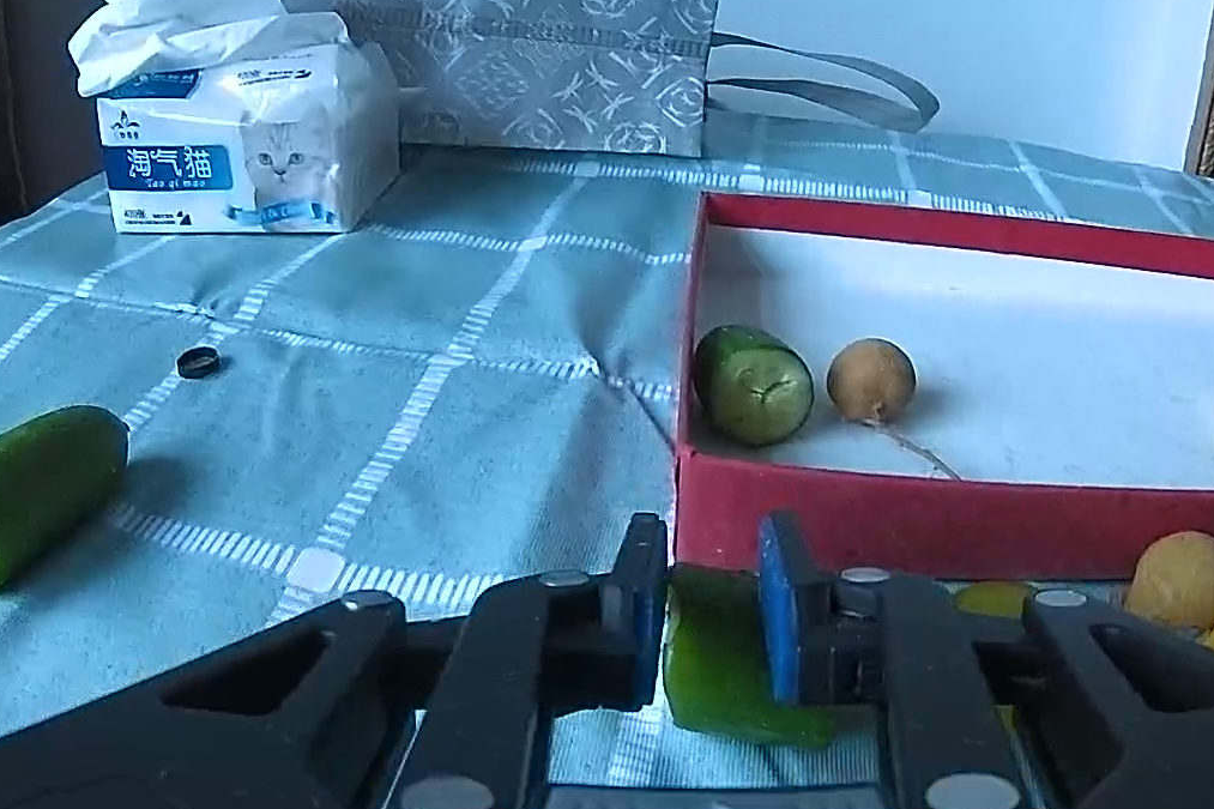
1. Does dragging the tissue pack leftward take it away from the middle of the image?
yes
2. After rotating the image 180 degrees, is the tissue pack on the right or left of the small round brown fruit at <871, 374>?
right
